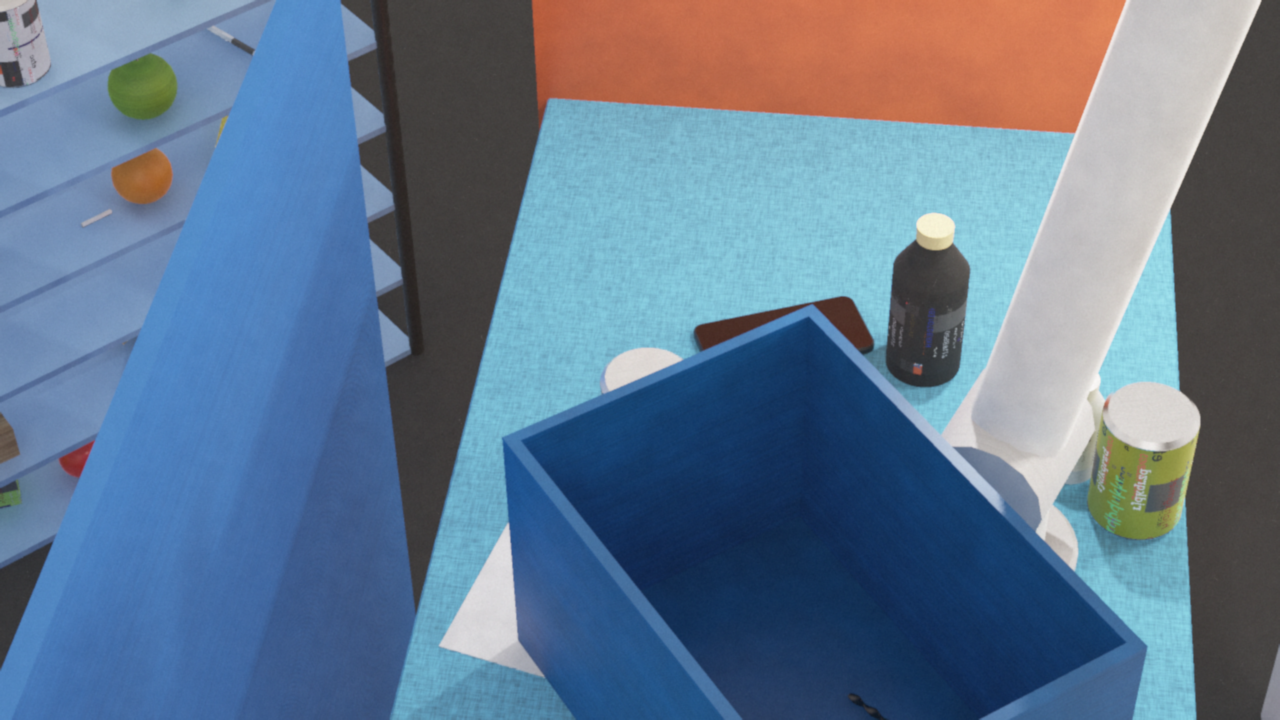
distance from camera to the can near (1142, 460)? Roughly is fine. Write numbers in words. one hundred eighty centimetres
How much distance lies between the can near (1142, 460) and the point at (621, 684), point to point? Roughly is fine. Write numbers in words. forty-six centimetres
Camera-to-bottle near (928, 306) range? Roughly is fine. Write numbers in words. one hundred ninety-three centimetres
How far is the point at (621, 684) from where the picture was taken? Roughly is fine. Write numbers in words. one hundred sixty-two centimetres
